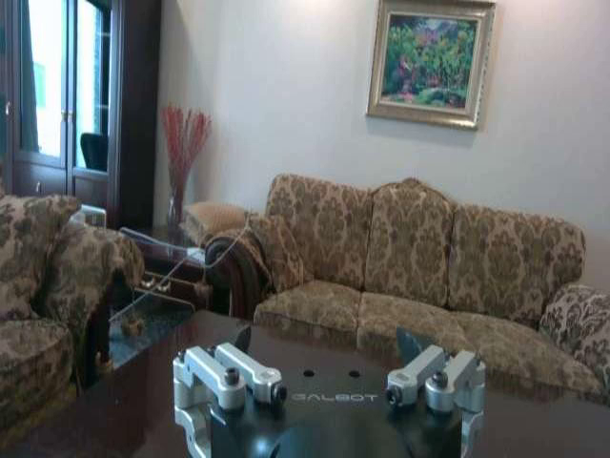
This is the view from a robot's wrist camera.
From the lens, pixel (x=137, y=34) is about 2.4m away.
Measured in 3D, the distance from pixel (x=216, y=318) to pixel (x=561, y=72) is 2.5m.
The distance from the camera to pixel (x=561, y=72) is 2.1m.
In this image, the depth of pixel (x=559, y=73) is roughly 2.1m.
From the viewpoint of this photo, pixel (x=216, y=318) is 1.2m away.
The photo places pixel (x=530, y=56) at a depth of 2.1m.
